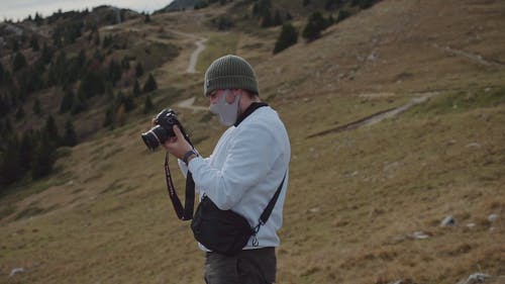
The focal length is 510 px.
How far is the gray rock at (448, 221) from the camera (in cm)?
1245.3
